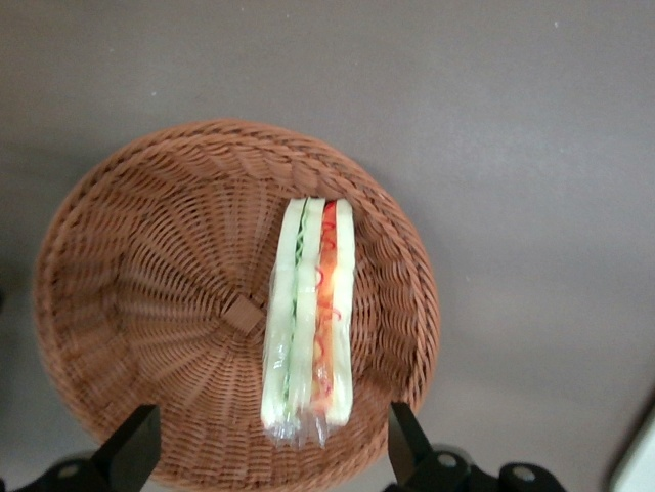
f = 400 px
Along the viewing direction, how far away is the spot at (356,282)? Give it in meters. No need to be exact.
Around 0.31 meters
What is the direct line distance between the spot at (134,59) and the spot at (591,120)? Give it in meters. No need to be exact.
Around 0.34 meters
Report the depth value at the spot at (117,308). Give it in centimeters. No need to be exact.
Around 32 centimeters
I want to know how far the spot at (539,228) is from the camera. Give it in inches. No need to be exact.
Around 12 inches
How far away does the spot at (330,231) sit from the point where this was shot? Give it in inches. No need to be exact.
Around 10 inches
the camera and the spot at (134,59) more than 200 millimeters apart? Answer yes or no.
Yes
